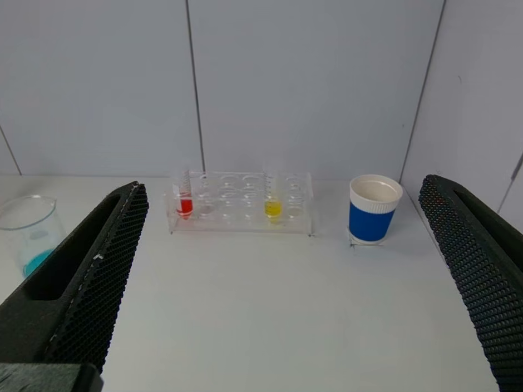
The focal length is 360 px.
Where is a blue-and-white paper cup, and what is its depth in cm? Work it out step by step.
Location: (375, 189)
Edge pixels: (374, 244), (377, 175)
Apparent size = sqrt((377 - 374)^2 + (244 - 175)^2) = 69 px
Real size: about 10.5 cm
Distance from the camera = focal length * real size / apparent size = 360 * 10.5 / 69 = 54.8 cm
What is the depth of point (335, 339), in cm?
42.9
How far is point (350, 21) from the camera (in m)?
0.569
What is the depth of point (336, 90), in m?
0.632
